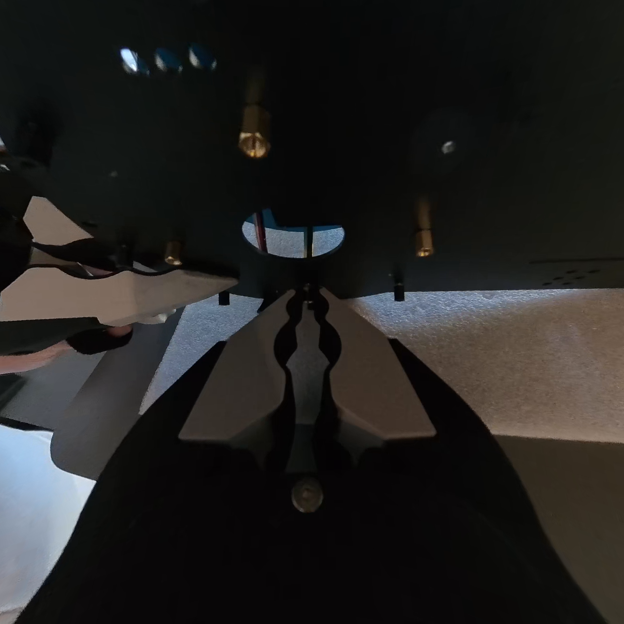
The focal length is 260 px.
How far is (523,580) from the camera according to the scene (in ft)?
0.132

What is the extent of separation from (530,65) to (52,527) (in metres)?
0.255

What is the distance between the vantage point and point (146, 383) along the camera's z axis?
16.6 centimetres

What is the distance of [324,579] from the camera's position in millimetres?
40

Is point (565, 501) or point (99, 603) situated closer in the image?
point (99, 603)

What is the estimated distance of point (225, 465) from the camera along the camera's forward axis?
0.059m

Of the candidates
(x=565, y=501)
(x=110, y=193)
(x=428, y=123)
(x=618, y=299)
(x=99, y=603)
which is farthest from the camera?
(x=618, y=299)

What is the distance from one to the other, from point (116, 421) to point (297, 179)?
169mm

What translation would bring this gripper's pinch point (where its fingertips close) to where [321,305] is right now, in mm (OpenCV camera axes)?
(6, 10, -33)

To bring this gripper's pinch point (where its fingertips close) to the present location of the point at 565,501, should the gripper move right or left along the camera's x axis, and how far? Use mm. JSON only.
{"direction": "right", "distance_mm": 102}

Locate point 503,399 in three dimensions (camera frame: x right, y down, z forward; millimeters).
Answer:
(92, 42, 126)

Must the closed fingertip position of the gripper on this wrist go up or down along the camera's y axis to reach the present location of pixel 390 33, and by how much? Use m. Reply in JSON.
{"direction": "up", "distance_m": 0.034}

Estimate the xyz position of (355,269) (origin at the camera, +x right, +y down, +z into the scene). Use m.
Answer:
(0.022, -0.021, 0.131)

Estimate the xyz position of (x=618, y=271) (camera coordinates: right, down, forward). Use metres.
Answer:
(0.148, -0.020, 0.126)

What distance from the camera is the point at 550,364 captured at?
0.131 metres

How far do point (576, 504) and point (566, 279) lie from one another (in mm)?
103

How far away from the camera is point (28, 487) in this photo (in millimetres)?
144

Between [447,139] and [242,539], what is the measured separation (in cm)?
9.3

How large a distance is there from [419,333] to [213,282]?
11.7cm

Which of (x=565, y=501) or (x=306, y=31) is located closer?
(x=306, y=31)

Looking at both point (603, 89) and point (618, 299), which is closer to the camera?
point (603, 89)

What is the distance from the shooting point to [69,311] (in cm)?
11.6

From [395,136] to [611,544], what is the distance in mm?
158

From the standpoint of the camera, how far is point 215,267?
5.06 inches

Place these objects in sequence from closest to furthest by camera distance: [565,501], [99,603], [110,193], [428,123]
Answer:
[99,603] < [428,123] < [110,193] < [565,501]

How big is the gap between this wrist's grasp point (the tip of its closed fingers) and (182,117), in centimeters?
10.3

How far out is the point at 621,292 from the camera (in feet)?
0.479
